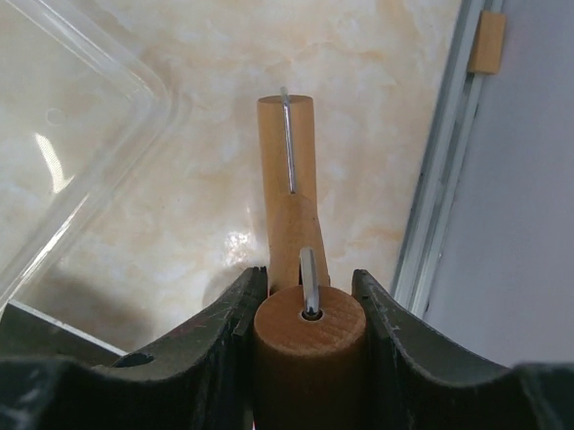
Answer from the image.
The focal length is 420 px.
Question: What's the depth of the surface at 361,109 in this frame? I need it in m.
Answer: Around 0.30 m

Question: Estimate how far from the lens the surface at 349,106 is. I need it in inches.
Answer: Around 12 in

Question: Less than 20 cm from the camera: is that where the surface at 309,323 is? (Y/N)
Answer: Y

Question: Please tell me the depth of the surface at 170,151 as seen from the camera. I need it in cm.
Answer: Around 28 cm

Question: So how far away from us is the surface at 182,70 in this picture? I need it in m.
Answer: Around 0.28 m

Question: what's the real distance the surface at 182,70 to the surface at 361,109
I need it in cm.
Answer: Around 13 cm

